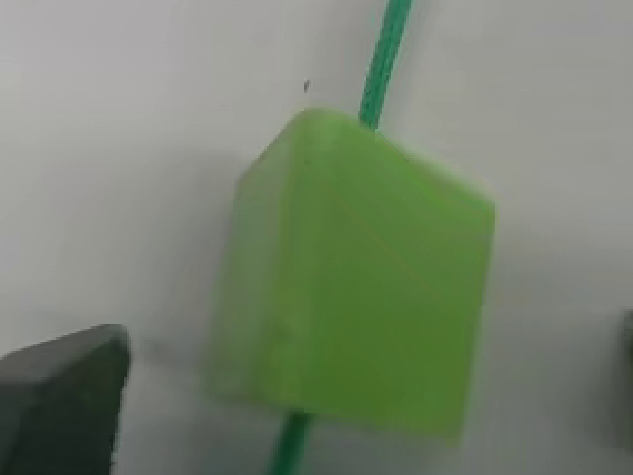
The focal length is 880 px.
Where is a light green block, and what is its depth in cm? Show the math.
Position in the image: (360, 247)
Edge pixels: (331, 415), (377, 137)
Size in the image = √((377 − 331)² + (415 − 137)²) = 282 px
Actual size ≈ 2.8 cm
Distance = focal length × actual size ÷ size in the image = 880 × 2.8 ÷ 282 = 8.7 cm
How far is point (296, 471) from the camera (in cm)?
10.4
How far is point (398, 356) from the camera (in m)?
0.087
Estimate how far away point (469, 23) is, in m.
0.105
